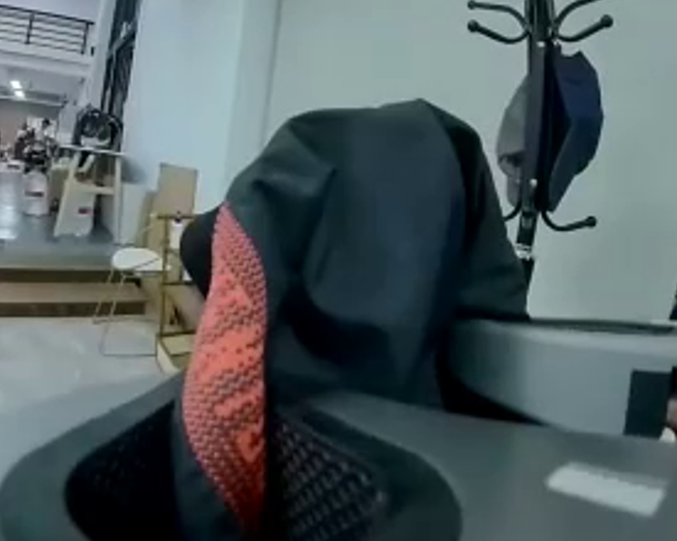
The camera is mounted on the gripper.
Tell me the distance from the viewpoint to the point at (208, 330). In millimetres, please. Roughly 84 millimetres
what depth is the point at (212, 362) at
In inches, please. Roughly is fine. Roughly 3 inches
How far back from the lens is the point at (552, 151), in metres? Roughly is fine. Roughly 0.64 metres
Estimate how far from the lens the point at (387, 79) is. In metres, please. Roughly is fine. Roughly 1.30 metres
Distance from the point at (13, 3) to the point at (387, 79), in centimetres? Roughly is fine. Roughly 472 centimetres
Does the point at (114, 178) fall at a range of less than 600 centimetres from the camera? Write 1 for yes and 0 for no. 1
